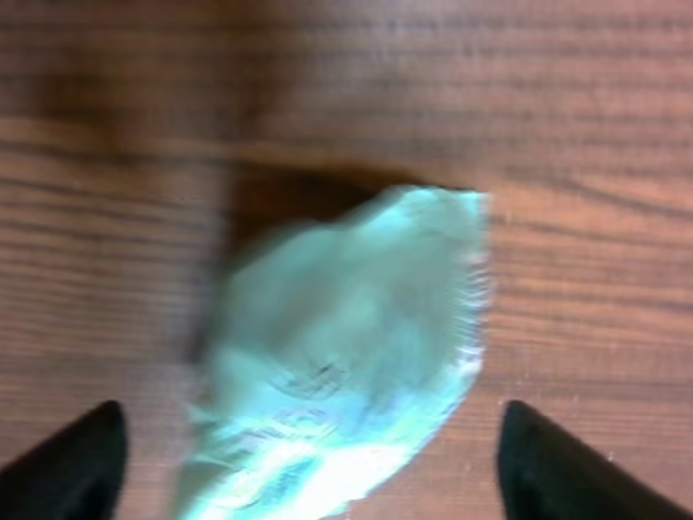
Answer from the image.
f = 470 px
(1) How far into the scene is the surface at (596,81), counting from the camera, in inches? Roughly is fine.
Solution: 5 inches from the camera.
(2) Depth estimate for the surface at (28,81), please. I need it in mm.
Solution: I'd say 100 millimetres.
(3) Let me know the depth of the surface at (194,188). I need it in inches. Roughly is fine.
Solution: That's 5 inches.
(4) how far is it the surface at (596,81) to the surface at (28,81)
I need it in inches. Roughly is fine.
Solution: Just about 5 inches.
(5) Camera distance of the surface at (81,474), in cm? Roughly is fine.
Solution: I'd estimate 7 centimetres.
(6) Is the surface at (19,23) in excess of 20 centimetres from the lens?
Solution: No.
